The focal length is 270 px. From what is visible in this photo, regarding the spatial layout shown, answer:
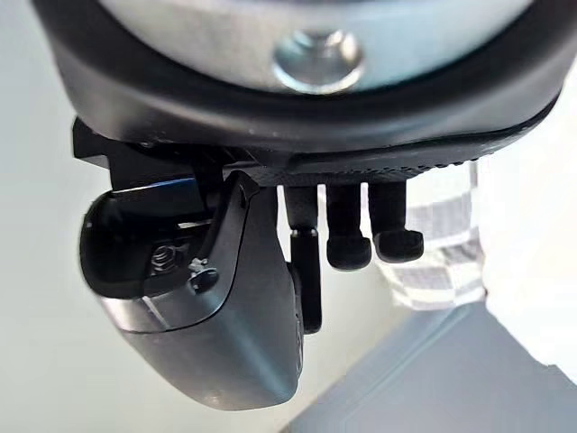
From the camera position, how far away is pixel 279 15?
1.66 inches

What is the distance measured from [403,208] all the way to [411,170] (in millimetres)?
61

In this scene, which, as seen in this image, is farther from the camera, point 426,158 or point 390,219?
point 390,219

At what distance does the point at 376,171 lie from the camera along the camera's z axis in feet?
0.261

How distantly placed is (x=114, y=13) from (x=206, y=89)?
18 mm

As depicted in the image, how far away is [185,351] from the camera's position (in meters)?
0.061

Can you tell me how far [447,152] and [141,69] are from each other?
65 mm

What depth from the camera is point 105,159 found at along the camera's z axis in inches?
2.46

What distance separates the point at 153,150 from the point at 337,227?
0.107m

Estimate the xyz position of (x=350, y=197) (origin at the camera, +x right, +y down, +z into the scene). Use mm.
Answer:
(31, -13, 148)

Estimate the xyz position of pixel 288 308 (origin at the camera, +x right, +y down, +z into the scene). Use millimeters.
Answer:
(-2, 27, 85)

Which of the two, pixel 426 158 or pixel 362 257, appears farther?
pixel 362 257

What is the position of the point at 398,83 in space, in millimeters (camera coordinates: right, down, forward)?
(18, -24, 47)

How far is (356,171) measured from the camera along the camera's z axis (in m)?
0.080

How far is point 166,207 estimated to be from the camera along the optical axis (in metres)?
0.062

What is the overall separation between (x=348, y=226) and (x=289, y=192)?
0.122 ft

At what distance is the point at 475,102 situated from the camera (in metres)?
0.048

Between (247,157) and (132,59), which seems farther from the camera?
(247,157)

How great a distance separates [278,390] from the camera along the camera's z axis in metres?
0.087

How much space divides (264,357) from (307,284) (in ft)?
0.257

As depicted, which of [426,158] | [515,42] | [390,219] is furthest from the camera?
[390,219]

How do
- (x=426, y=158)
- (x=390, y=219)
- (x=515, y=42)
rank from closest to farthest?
(x=515, y=42) → (x=426, y=158) → (x=390, y=219)

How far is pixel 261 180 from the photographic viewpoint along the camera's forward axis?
0.089 metres
